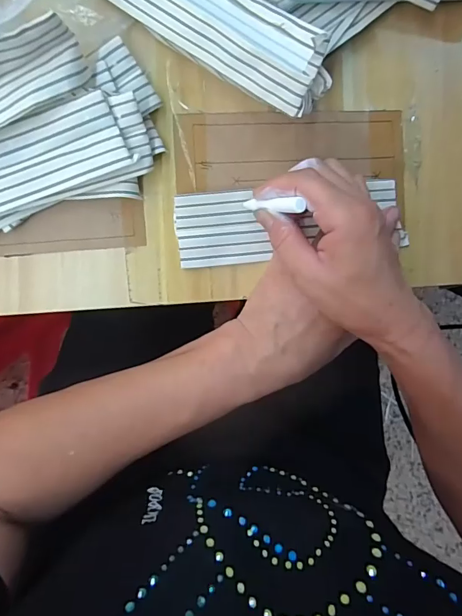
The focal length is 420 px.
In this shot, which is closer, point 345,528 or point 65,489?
point 345,528

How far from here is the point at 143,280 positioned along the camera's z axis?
0.314 meters

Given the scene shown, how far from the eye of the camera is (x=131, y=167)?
27.7cm

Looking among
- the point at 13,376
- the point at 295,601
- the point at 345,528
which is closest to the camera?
the point at 295,601

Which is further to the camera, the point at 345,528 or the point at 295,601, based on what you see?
the point at 345,528

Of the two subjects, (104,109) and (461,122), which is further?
(461,122)

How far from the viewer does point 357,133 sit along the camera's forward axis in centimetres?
31.0

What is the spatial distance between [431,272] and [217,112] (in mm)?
209

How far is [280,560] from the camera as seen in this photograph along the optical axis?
224 millimetres

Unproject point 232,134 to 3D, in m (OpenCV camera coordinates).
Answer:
(0.001, -0.129, 0.300)

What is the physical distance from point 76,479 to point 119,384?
0.060 m

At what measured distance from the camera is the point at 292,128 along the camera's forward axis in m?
0.300

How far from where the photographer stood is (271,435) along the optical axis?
17.52 inches

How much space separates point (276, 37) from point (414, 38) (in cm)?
12.9

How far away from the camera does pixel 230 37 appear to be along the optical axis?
25.6cm

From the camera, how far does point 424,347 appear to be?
251 millimetres

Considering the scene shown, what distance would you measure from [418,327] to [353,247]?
0.065 meters

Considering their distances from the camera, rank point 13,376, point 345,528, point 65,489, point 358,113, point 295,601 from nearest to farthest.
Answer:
1. point 295,601
2. point 345,528
3. point 65,489
4. point 358,113
5. point 13,376

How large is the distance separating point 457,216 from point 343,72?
14.5 centimetres

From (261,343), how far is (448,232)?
7.01 inches

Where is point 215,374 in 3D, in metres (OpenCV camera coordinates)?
(-0.010, 0.043, 0.288)

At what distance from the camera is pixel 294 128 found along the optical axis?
30.0cm

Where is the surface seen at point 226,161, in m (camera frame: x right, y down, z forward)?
(-0.003, -0.110, 0.303)
